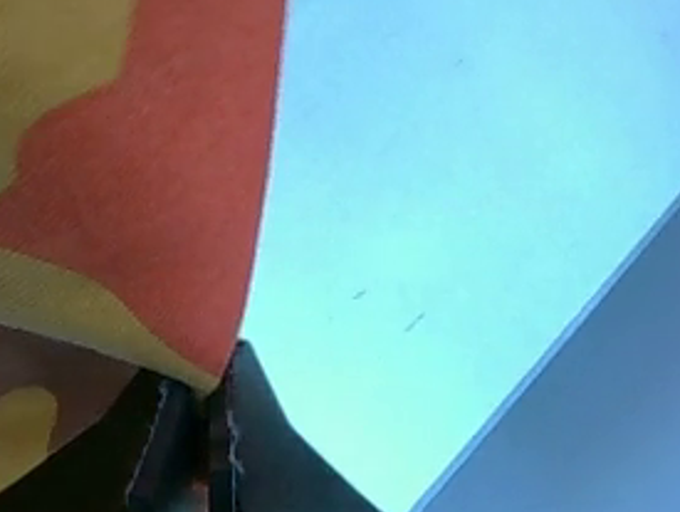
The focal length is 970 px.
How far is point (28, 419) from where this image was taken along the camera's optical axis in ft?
0.49

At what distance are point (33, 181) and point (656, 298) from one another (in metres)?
0.28

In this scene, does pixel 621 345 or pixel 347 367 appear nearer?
pixel 347 367

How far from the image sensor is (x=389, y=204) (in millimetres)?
283

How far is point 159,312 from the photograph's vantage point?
123mm

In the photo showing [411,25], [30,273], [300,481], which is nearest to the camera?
[300,481]

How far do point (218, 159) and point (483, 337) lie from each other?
212 mm

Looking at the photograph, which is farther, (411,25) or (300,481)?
(411,25)

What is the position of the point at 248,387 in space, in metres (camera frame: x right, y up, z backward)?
(-0.012, -0.016, -0.122)

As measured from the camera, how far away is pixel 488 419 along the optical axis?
34.0 cm

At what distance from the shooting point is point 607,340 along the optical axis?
13.71 inches

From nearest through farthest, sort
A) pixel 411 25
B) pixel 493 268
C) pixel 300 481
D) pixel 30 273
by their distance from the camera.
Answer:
pixel 300 481 < pixel 30 273 < pixel 411 25 < pixel 493 268

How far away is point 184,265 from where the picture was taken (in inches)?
4.81

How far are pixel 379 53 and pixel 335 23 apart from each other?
1.6 centimetres

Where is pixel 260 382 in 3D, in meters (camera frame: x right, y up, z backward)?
(-0.010, -0.016, -0.125)

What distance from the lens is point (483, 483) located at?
0.35 meters

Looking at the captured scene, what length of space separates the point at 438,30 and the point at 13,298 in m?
0.18

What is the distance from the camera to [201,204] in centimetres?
12.1

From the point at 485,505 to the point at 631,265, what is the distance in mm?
100

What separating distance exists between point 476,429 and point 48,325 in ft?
0.78

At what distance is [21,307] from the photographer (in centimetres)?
11.9

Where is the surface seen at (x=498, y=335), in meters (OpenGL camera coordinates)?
(0.051, -0.026, -0.323)
